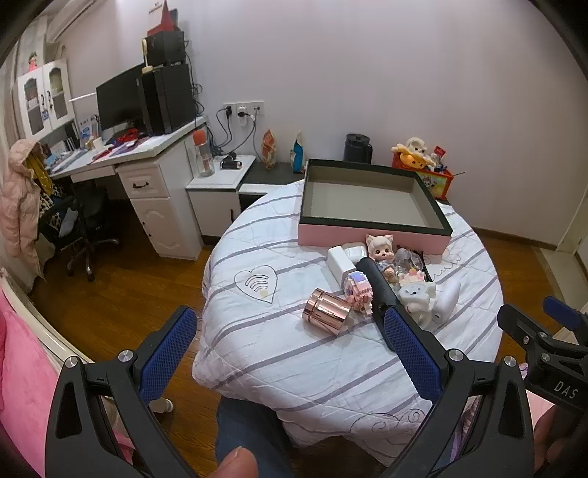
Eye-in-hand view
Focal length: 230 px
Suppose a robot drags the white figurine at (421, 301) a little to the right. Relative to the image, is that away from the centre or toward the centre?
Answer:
away from the centre
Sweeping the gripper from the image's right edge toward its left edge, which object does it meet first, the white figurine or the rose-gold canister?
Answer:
the white figurine
